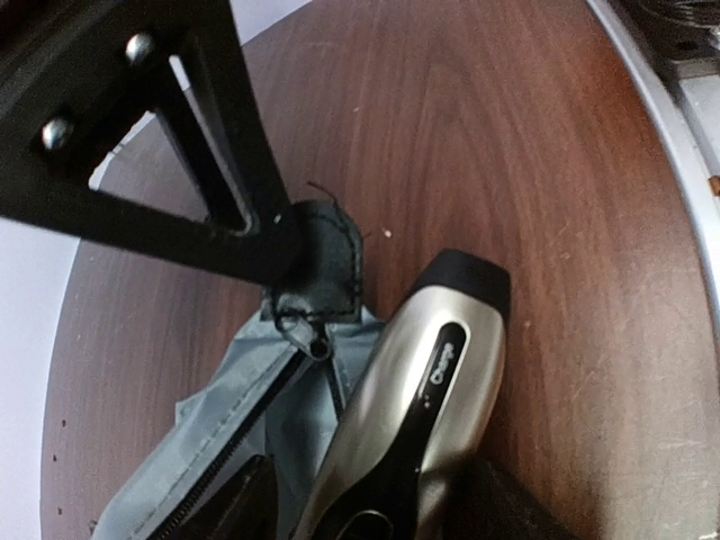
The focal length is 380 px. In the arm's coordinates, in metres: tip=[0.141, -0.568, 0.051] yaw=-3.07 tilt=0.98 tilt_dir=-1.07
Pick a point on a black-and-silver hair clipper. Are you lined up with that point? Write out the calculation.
Black-and-silver hair clipper: at (413, 422)
Going straight down, the gripper lands at: (373, 477)
Offset right in the picture ≈ 0.016 m
Offset up in the picture ≈ 0.015 m
Picture right, in the arm's axes = (cos(yaw), sin(yaw)) = (cos(-3.07), sin(-3.07)) = (-0.997, -0.072)
Picture up, in the arm's axes = (-sin(yaw), cos(yaw)) = (0.072, -0.997)
Move = offset right · picture right + offset up · picture up = 0.016 · (-0.997, -0.072) + 0.015 · (0.072, -0.997) = (-0.015, -0.016) m
Goal = tip + move = (0.141, -0.568) + (-0.015, -0.016) = (0.126, -0.584) m
Distance to move = √((-0.015)² + (-0.016)²) = 0.022 m
Lined up (within 0.02 m)? 0.022 ≥ 0.02, so no
